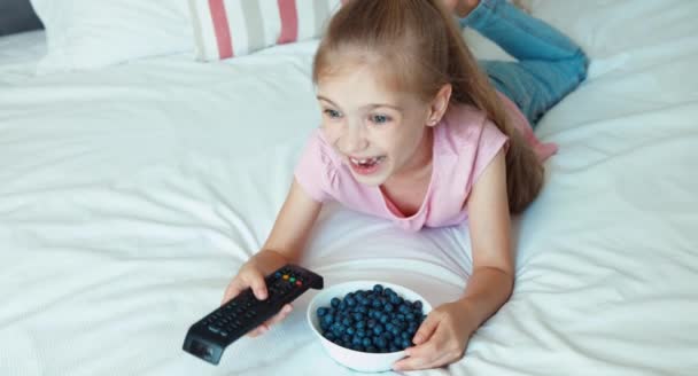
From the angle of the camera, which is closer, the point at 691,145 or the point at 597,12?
the point at 691,145

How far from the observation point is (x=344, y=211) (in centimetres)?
109

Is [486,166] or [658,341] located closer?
[658,341]

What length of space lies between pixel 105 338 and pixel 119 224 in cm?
24

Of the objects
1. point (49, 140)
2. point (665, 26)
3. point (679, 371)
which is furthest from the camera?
point (665, 26)

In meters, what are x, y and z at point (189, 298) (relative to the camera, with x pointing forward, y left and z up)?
(0.86, 0.20, -0.14)

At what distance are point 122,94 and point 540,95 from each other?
2.76ft

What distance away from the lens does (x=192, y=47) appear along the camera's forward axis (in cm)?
155

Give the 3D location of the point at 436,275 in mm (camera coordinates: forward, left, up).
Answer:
(938, -119, -119)

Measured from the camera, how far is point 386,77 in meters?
0.84

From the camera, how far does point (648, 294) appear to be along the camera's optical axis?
81 centimetres

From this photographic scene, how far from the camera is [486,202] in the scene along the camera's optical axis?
38.2 inches

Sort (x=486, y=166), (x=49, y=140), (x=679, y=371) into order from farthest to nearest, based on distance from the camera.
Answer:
(x=49, y=140), (x=486, y=166), (x=679, y=371)

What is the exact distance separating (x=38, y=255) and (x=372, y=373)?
489mm

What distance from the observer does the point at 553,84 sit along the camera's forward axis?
1.42 m

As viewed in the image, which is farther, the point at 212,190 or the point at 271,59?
the point at 271,59

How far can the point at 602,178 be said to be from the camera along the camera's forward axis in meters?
1.05

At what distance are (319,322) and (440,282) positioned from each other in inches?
7.8

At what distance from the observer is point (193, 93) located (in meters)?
1.37

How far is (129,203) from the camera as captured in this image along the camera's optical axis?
1.05m

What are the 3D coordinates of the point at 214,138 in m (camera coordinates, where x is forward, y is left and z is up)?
(1.24, 0.24, 0.09)

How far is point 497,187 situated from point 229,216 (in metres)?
0.40

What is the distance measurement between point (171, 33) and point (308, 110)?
42 centimetres
